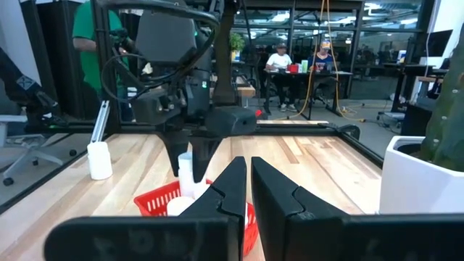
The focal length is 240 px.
My fingers vs the basket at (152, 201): how far apart, left to right?
1. right by 122 mm
2. left by 122 mm
=> 2.
How far away along the pointing direction is the basket from the gripper fingertips?
1. 100 mm
2. 187 mm
=> 2.
In the wrist camera, up or down from the end effector centerline, how far is the basket?
1. down by 161 mm
2. up by 161 mm
=> 1.
